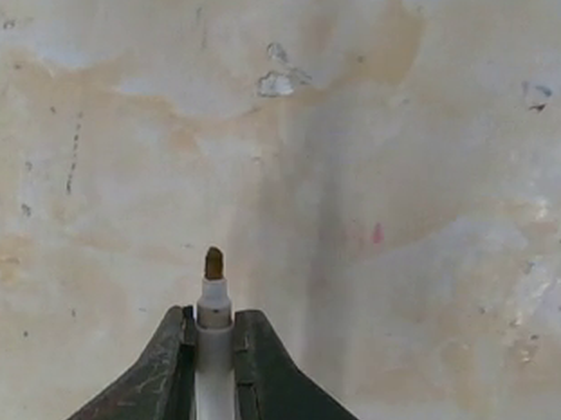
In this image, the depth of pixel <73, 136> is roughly 176 mm.
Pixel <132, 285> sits 184 mm from the camera.
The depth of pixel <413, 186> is 167 mm.
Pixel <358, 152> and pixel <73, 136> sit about 71 mm from each other.
